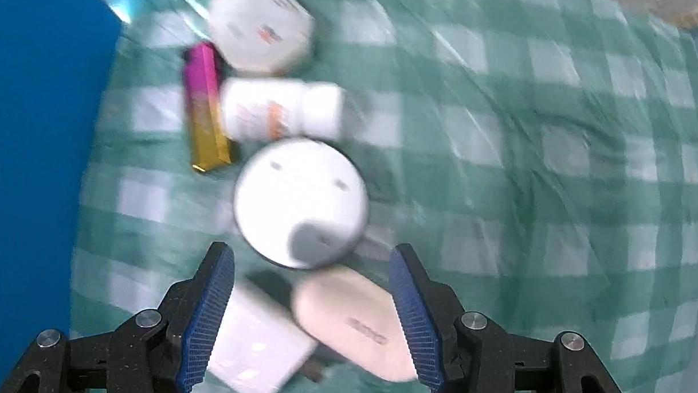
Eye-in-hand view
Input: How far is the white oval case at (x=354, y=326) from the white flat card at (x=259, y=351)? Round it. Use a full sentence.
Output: The white oval case at (x=354, y=326) and the white flat card sit about 5cm from each other.
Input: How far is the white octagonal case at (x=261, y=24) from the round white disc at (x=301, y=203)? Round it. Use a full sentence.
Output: The white octagonal case at (x=261, y=24) and the round white disc sit about 10cm from each other.
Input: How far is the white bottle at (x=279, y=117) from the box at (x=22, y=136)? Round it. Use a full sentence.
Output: The white bottle and the box sit about 14cm from each other.
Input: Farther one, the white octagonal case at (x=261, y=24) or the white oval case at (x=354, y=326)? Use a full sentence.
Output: Given the white octagonal case at (x=261, y=24) and the white oval case at (x=354, y=326), the farther one from the lens is the white octagonal case.
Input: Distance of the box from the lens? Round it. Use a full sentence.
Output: The picture puts the box at a depth of 15cm.
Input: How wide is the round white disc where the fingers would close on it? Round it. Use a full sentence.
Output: The real-world width of the round white disc is close to 6cm.
